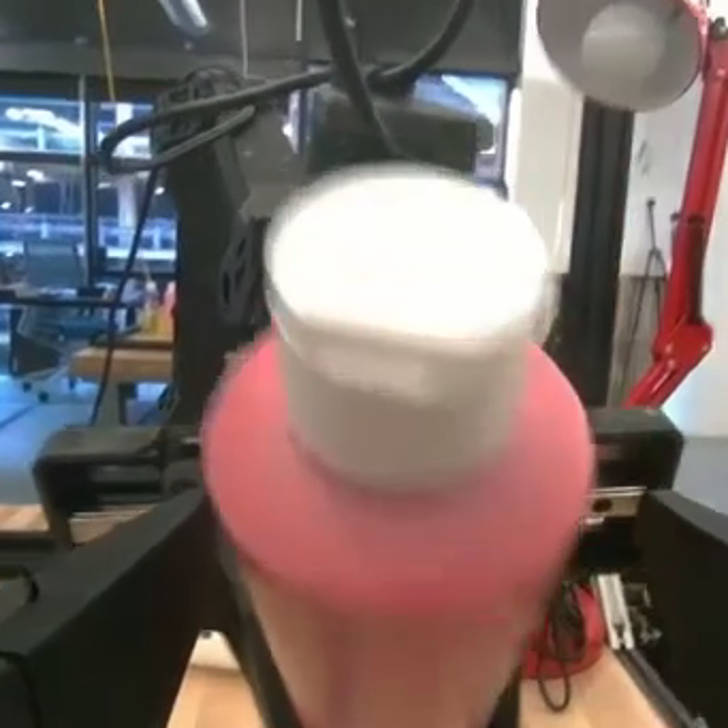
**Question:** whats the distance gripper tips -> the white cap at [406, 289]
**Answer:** My estimate: 5.5 centimetres.

